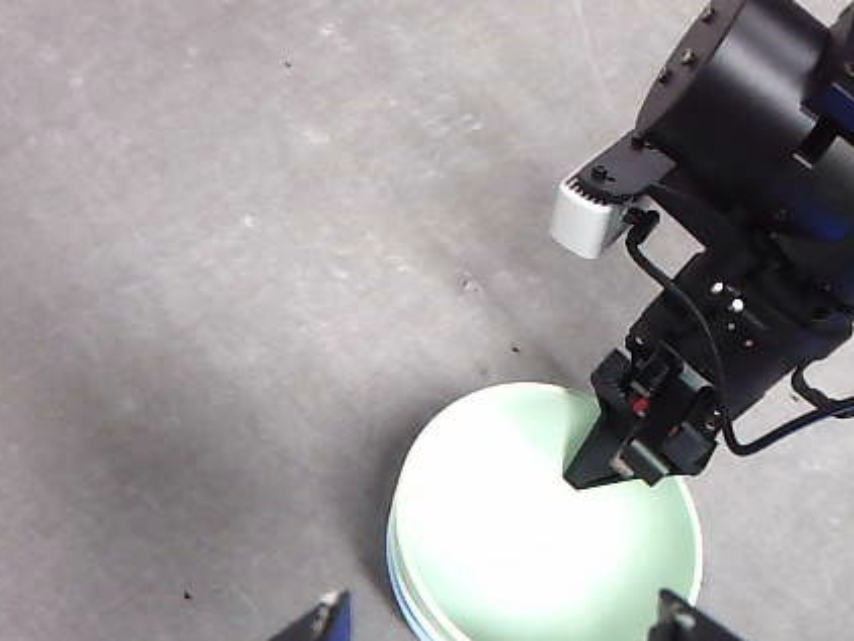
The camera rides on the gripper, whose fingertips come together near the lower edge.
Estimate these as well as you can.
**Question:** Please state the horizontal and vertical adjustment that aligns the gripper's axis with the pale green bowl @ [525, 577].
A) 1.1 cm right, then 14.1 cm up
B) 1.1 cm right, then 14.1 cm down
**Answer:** B

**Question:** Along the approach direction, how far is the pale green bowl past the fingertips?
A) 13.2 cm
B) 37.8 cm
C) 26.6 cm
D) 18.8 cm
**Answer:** C

